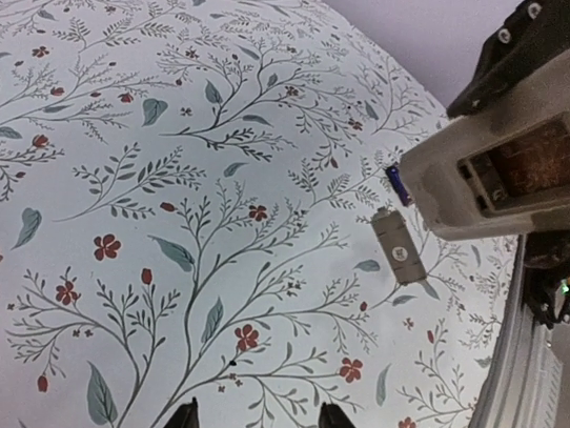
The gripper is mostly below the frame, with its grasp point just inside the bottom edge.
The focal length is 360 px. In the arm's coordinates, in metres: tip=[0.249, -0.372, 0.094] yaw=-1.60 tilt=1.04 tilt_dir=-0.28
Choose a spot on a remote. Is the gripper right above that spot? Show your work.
Remote: at (497, 174)
Spot straight below the gripper: (190, 423)
Offset right in the picture ≈ 0.066 m
Offset up in the picture ≈ 0.069 m
Picture right, in the arm's axes = (cos(yaw), sin(yaw)) = (cos(-1.60), sin(-1.60)) = (-0.029, -1.000)
Picture up, in the arm's axes = (-sin(yaw), cos(yaw)) = (1.000, -0.029)
Move = offset right * picture right + offset up * picture up = 0.066 * (-0.029, -1.000) + 0.069 * (1.000, -0.029) = (0.067, -0.068) m
Goal = tip + move = (0.249, -0.372) + (0.067, -0.068) = (0.316, -0.440) m
Length of the move = sqrt(0.067^2 + (-0.068)^2) = 0.095 m
Lined up (within 0.02 m)? 0.095 >= 0.02, so no
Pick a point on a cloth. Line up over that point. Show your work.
Cloth: at (271, 242)
Spot straight below the gripper: (190, 423)
Offset right in the picture ≈ 0.047 m
Offset up in the picture ≈ 0.117 m
Picture right, in the arm's axes = (cos(yaw), sin(yaw)) = (cos(-1.60), sin(-1.60)) = (-0.029, -1.000)
Picture up, in the arm's axes = (-sin(yaw), cos(yaw)) = (1.000, -0.029)
Move = offset right * picture right + offset up * picture up = 0.047 * (-0.029, -1.000) + 0.117 * (1.000, -0.029) = (0.116, -0.050) m
Goal = tip + move = (0.249, -0.372) + (0.116, -0.050) = (0.365, -0.422) m
Length of the move = sqrt(0.116^2 + (-0.050)^2) = 0.126 m
Lined up to begin with (within 0.02 m)? 0.126 >= 0.02, so no
